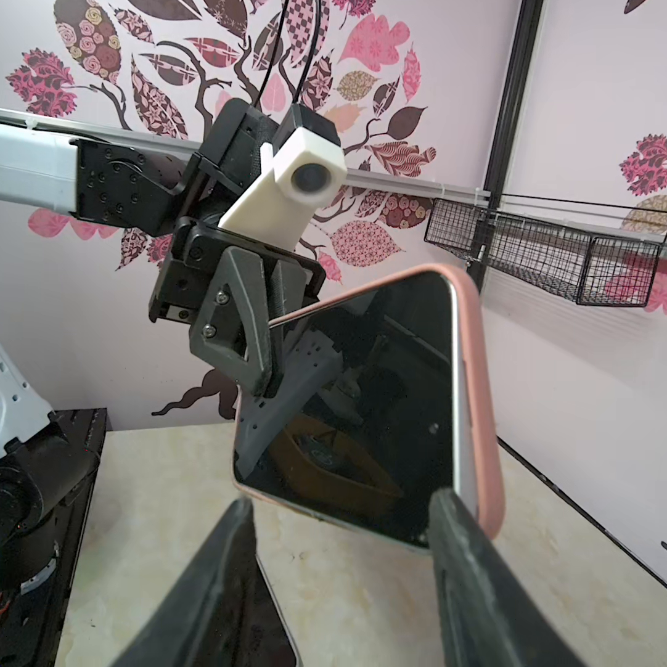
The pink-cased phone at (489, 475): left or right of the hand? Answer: Right, I think.
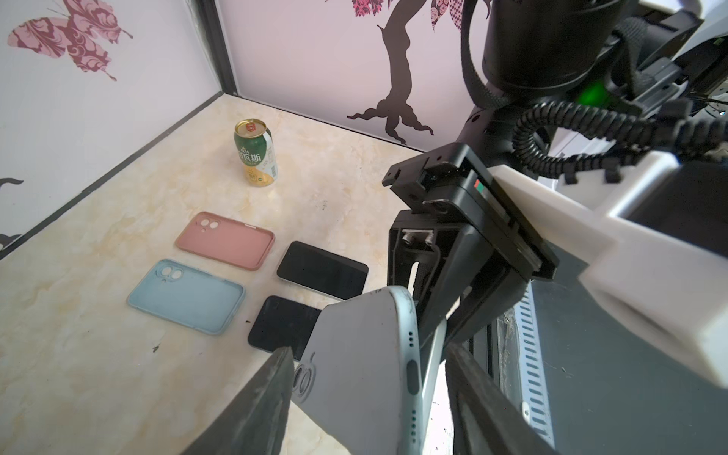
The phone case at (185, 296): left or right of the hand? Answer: Left, I think.
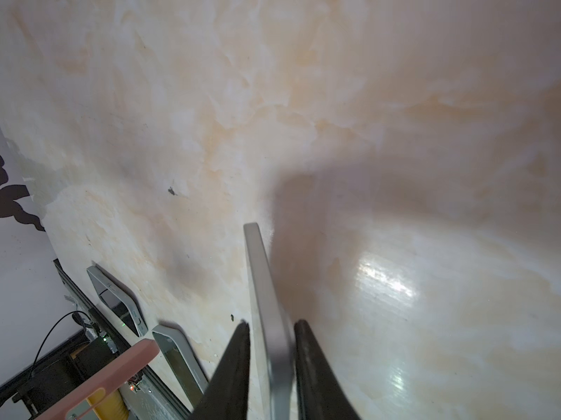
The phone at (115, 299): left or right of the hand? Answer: Left, I think.
